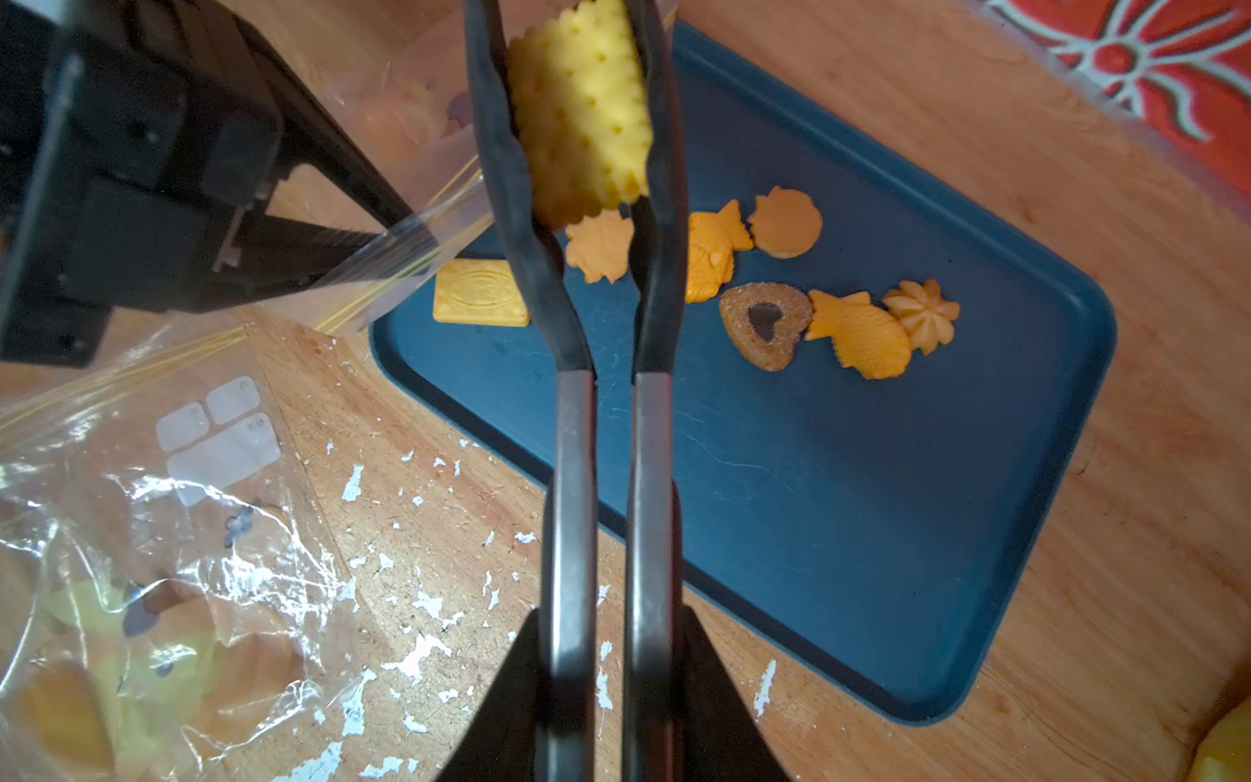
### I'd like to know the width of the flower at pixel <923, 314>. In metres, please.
0.029 metres

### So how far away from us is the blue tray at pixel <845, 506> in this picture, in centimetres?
25.4 centimetres

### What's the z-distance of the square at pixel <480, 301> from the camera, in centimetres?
25.1 centimetres

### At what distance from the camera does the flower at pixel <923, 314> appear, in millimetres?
255 millimetres

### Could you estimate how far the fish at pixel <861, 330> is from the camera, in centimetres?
24.9 centimetres

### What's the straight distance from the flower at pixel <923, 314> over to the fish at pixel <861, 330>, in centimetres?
4.1 centimetres

